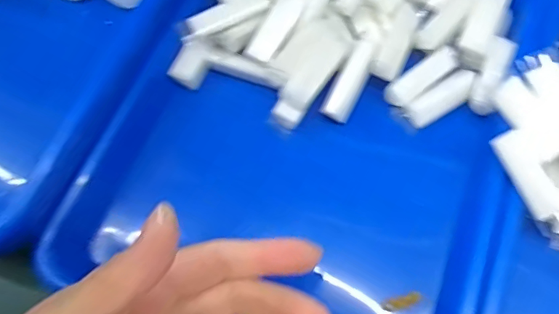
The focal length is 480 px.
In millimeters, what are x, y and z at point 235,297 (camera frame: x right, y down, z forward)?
(-19, 65, 232)

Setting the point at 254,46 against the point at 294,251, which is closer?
the point at 294,251

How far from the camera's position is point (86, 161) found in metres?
0.309

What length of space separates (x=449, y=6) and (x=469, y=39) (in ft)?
0.091

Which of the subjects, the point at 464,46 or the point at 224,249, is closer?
the point at 224,249

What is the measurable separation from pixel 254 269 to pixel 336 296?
0.256 feet

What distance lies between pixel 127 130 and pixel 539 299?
279mm

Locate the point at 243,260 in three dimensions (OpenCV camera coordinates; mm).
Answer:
(-16, 49, 237)

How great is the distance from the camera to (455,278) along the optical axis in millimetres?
278

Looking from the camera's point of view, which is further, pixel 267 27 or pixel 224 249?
pixel 267 27

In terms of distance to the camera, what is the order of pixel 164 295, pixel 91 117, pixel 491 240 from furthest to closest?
pixel 91 117, pixel 491 240, pixel 164 295

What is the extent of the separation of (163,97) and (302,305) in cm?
18.5

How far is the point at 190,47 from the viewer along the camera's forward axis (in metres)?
0.337

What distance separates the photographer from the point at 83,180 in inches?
12.17

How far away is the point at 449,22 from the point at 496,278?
0.568 feet

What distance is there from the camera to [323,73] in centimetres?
32.2

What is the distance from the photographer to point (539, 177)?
0.279 metres

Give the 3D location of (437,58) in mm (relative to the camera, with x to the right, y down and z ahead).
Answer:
(111, -69, 320)

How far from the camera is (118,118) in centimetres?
32.2

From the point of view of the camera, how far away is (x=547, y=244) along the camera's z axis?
0.899ft

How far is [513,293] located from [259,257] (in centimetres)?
15.7

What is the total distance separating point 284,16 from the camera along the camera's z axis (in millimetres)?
329

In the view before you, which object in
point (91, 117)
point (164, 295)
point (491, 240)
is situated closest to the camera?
point (164, 295)
